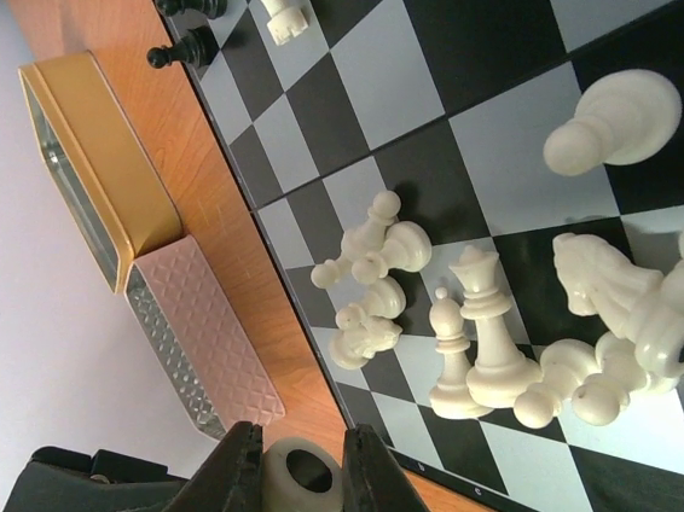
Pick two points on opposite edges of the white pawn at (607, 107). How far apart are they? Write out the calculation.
Actual size ≈ 1.5 cm
Edges: (602, 77), (619, 164)
Size in the image = √((619 − 602)² + (164 − 77)²) = 89 px
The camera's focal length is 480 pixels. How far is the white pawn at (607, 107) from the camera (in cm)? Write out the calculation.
Depth = focal length × actual size ÷ size in the image = 480 × 1.5 ÷ 89 = 8.1 cm
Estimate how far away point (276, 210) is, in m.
0.21
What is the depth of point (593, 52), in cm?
8.4
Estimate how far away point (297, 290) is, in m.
0.23
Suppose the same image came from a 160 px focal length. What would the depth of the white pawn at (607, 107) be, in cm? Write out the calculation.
Depth = focal length × actual size ÷ size in the image = 160 × 1.5 ÷ 89 = 2.7 cm
